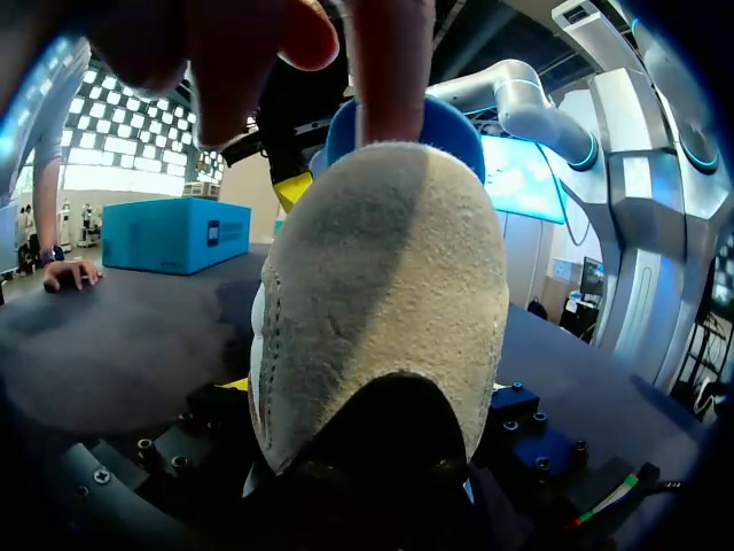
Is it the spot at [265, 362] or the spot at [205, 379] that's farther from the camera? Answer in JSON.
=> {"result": "spot at [205, 379]"}
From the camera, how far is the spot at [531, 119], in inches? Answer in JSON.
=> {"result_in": 12.2}
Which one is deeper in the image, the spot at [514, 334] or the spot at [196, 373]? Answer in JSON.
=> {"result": "spot at [514, 334]"}
